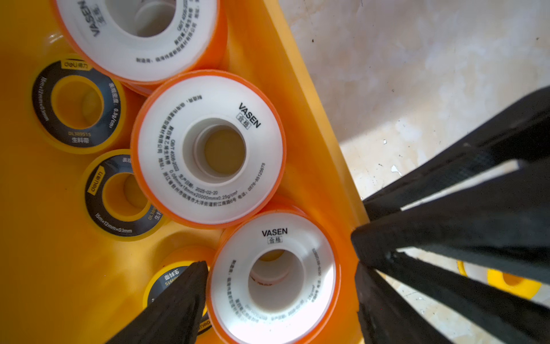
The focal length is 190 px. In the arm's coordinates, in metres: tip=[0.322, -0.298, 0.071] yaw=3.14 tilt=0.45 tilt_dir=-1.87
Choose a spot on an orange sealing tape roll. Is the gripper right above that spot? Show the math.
Orange sealing tape roll: pixel (273, 301)
Spot straight below the gripper: (271, 253)
Offset right in the image ≈ -0.001 m
Offset up in the image ≈ -0.016 m
Image right, in the arm's axes = (cos(yaw), sin(yaw)) = (cos(3.14), sin(3.14)) = (-1.000, 0.002)
Image up, in the arm's axes = (-sin(yaw), cos(yaw)) = (-0.002, -1.000)
Move = offset right × image right + offset up × image up = -0.001 × (-1.000, 0.002) + (-0.016) × (-0.002, -1.000) = (0.001, 0.016) m
Goal = tip + move = (0.322, -0.298) + (0.001, 0.016) = (0.323, -0.282) m
Length of the move = √(0.001² + 0.016²) = 0.016 m
Lined up (within 0.02 m)? 0.016 < 0.02, so yes
